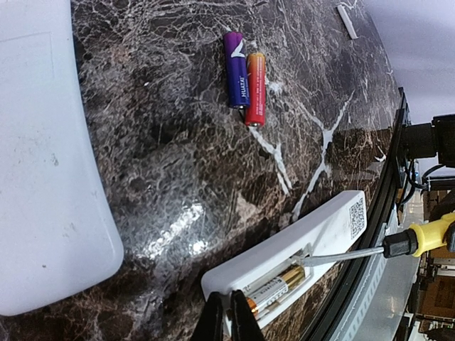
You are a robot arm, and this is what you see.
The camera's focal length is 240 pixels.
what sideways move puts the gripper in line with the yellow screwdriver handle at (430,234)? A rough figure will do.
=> right 11 cm
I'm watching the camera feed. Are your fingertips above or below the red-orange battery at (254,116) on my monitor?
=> below
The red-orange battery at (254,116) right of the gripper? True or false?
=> true
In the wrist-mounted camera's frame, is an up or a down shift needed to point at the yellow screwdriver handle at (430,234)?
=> up
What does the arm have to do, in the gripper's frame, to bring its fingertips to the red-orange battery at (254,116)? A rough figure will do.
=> right 1 cm; up 6 cm; forward 6 cm
